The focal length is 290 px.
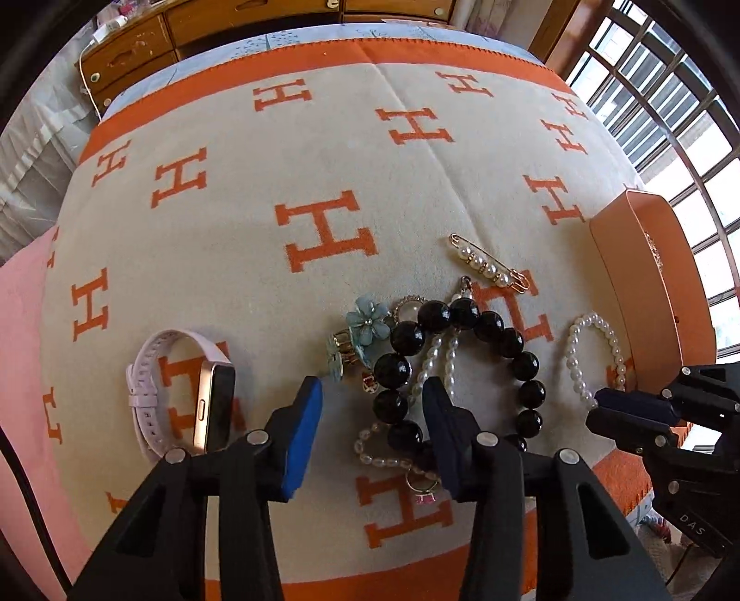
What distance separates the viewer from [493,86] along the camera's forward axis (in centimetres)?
20.3

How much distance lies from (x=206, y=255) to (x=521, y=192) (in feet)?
0.68

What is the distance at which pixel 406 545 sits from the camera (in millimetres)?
110

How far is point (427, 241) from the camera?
14.9 centimetres

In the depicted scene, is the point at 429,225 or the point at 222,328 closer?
the point at 222,328

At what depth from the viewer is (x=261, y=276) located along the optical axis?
0.14 metres

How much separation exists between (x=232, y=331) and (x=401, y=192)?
0.12m

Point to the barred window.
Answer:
[670,107]

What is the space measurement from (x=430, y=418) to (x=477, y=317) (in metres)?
0.05

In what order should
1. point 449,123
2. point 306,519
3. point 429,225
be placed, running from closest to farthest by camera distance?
1. point 306,519
2. point 429,225
3. point 449,123

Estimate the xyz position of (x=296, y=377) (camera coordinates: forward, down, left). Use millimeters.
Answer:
(127, 30, 33)

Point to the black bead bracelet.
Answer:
[522, 364]

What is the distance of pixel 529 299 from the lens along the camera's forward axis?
0.479 ft

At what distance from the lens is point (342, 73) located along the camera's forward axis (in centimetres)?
18.5

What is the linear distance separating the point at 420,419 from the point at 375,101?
0.22m

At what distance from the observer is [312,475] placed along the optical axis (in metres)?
0.12

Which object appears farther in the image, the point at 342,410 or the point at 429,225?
the point at 429,225

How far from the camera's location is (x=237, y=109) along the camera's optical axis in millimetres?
167

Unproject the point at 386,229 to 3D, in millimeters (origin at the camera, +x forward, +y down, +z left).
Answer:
(148, -45, -10)

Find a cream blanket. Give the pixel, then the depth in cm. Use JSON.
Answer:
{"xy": [277, 175], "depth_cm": 15.2}
